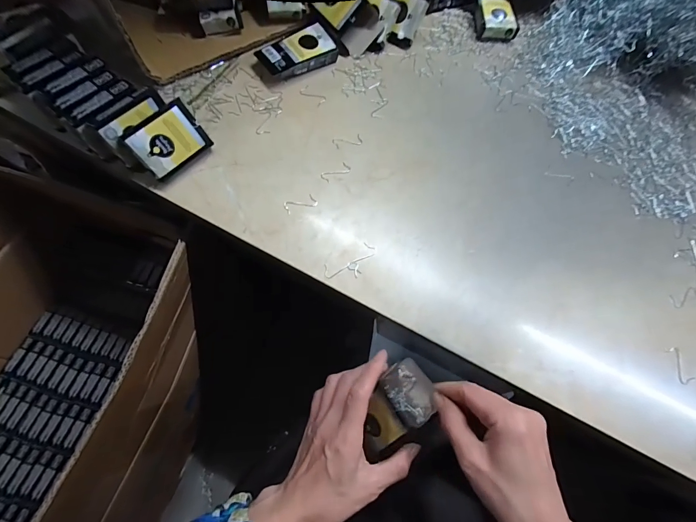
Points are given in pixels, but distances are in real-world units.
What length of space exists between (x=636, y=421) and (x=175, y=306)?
1.614 ft

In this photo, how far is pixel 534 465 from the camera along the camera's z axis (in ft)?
0.772

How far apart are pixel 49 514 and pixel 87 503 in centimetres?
6.9

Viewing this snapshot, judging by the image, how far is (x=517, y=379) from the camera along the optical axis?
0.317 metres

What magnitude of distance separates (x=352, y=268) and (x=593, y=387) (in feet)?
0.832

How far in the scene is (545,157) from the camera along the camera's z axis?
16.66 inches

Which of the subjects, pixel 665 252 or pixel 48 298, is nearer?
pixel 665 252

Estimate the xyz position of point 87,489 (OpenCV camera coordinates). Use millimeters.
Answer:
(-265, 233, 344)

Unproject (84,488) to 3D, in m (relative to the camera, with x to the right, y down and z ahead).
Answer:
(-0.263, 0.228, 0.337)

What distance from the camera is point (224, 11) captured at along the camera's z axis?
1.393 feet

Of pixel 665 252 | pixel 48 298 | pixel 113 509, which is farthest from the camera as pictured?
pixel 48 298

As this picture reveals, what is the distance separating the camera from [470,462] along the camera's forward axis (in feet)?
0.818

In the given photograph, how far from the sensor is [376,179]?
15.52 inches

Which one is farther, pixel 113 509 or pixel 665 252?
pixel 113 509

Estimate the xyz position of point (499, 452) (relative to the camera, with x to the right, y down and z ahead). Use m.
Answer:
(0.108, 0.137, 0.241)

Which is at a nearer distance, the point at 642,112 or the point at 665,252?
the point at 665,252

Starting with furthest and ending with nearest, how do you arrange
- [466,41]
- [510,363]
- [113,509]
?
1. [466,41]
2. [113,509]
3. [510,363]

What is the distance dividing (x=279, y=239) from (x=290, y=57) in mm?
246

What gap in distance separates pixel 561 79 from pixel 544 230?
9.69 inches

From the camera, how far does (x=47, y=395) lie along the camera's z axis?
0.582m

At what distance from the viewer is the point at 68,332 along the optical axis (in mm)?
621

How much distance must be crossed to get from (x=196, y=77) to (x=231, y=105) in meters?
0.066

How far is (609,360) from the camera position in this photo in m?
0.330
